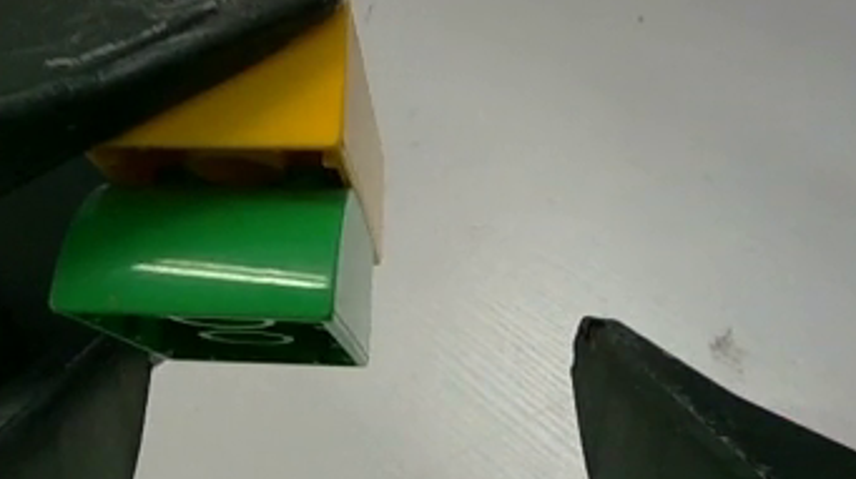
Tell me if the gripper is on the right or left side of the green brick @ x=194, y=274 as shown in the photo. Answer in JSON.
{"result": "right"}
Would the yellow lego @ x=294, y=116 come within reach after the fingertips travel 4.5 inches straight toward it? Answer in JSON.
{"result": true}
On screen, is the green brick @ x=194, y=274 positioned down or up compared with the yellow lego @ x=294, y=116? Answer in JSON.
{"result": "down"}
